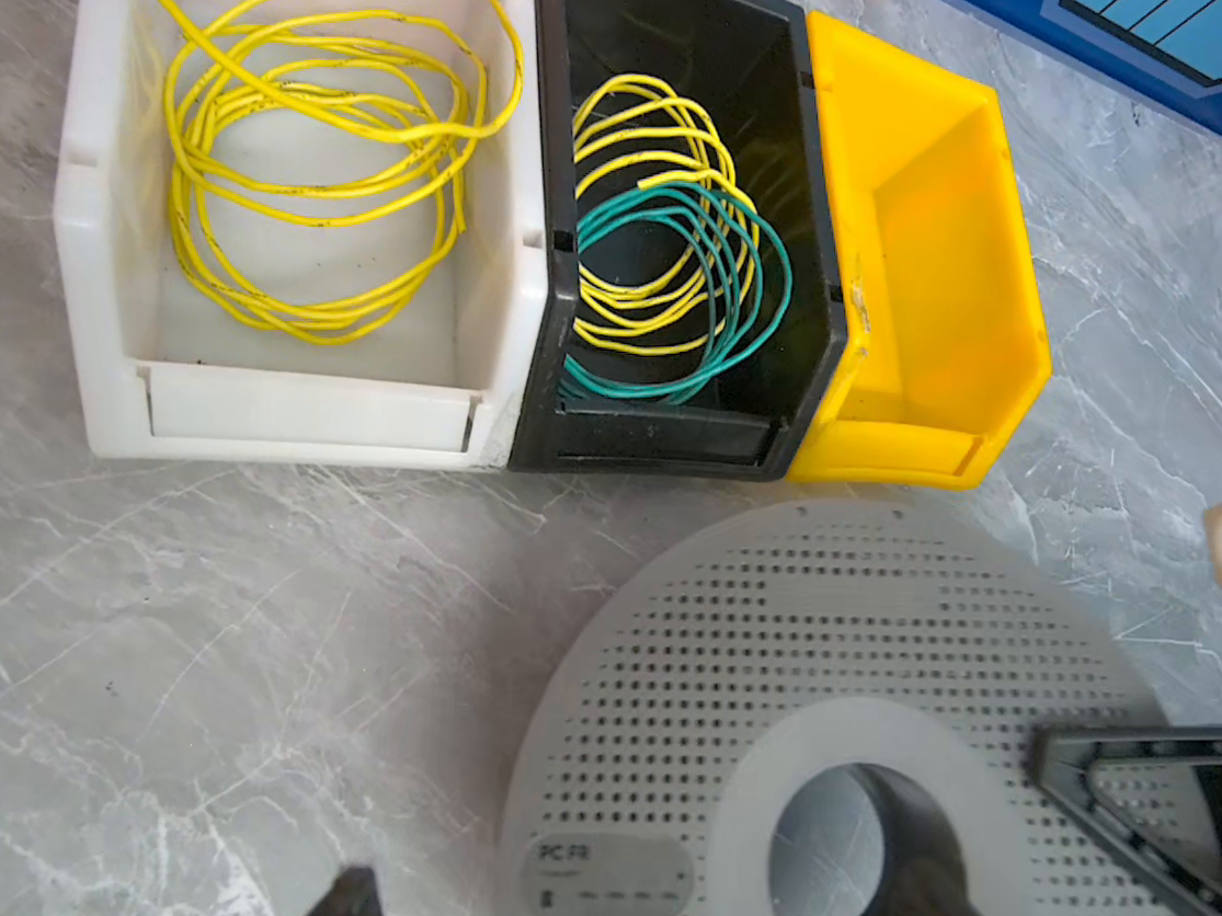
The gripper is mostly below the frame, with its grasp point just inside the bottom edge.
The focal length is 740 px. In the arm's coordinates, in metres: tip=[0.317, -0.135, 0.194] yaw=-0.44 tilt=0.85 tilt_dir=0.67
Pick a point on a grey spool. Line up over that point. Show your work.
Grey spool: pixel (642, 663)
Spot straight below the gripper: (392, 792)
Gap right in the picture ≈ 0.055 m
Gap up in the picture ≈ 0.037 m
Picture right, in the arm's axes = (cos(yaw), sin(yaw)) = (cos(-0.44), sin(-0.44)) = (0.905, -0.426)
Picture up, in the arm's axes = (-sin(yaw), cos(yaw)) = (0.426, 0.905)
Move = gap right × picture right + gap up × picture up = 0.055 × (0.905, -0.426) + 0.037 × (0.426, 0.905) = (0.066, 0.010) m
Target = tip + move = (0.317, -0.135) + (0.066, 0.010) = (0.383, -0.125) m
Distance to move = √(0.066² + 0.010²) = 0.067 m
Lined up before the move (within 0.02 m)? 0.067 ≥ 0.02, so no
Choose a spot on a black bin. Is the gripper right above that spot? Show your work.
Black bin: pixel (647, 437)
Spot straight below the gripper: (392, 792)
Gap right in the picture ≈ 0.076 m
Gap up in the picture ≈ 0.118 m
Picture right, in the arm's axes = (cos(yaw), sin(yaw)) = (cos(-0.44), sin(-0.44)) = (0.905, -0.426)
Picture up, in the arm's axes = (-sin(yaw), cos(yaw)) = (0.426, 0.905)
Move = gap right × picture right + gap up × picture up = 0.076 × (0.905, -0.426) + 0.118 × (0.426, 0.905) = (0.119, 0.074) m
Target = tip + move = (0.317, -0.135) + (0.119, 0.074) = (0.436, -0.061) m
Distance to move = √(0.119² + 0.074²) = 0.140 m
Lined up (within 0.02 m)? 0.140 ≥ 0.02, so no
